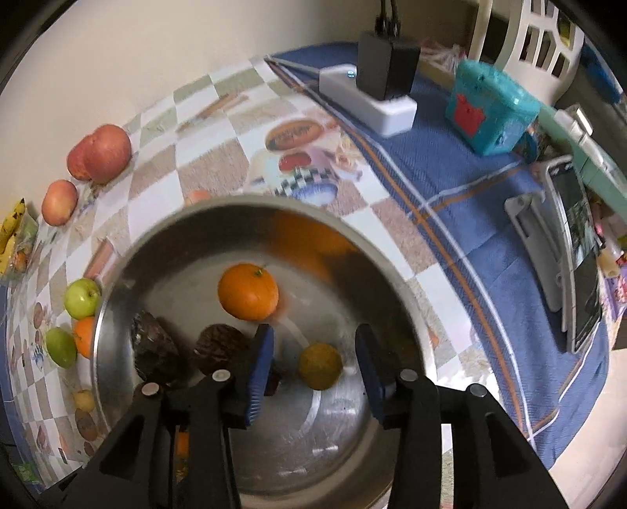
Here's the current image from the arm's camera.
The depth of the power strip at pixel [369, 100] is 18 centimetres.
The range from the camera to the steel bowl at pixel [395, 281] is 12 centimetres.
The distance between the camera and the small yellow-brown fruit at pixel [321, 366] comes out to 12 centimetres.
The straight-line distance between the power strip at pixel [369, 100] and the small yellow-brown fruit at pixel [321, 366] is 23 centimetres.
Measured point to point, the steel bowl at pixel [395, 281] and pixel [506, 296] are 11 centimetres apart.
